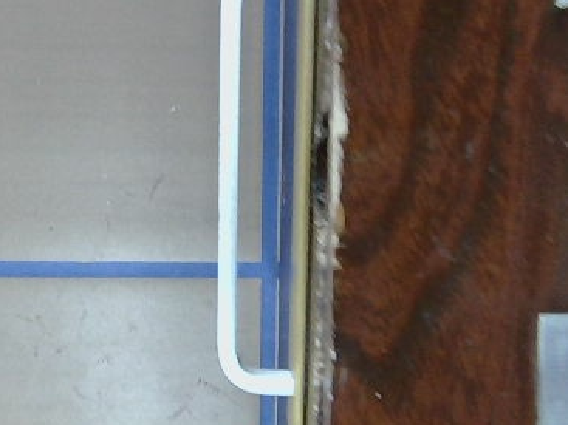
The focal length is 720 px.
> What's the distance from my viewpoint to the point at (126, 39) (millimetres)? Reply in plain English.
Looks like 433 millimetres.
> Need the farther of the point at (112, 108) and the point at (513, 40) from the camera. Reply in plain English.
I think the point at (112, 108).
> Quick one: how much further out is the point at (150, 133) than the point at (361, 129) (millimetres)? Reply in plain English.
by 206 millimetres
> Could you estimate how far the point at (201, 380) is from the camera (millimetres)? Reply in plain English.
453 millimetres or so.
